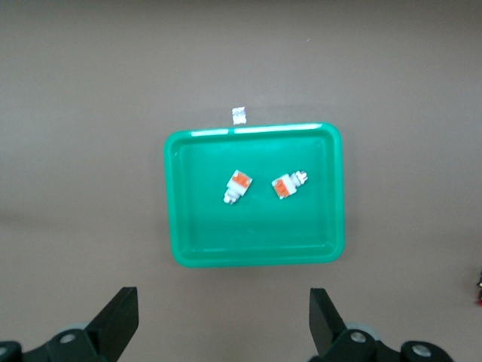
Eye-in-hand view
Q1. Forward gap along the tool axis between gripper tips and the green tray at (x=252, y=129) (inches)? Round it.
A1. Approx. 15 in

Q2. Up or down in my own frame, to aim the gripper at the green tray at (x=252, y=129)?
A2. Up

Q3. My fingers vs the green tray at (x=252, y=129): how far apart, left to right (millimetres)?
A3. Right 27 mm

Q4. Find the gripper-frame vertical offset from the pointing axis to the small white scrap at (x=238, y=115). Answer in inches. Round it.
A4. Up 6 in

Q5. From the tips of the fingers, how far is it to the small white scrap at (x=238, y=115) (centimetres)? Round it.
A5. Approx. 44 cm

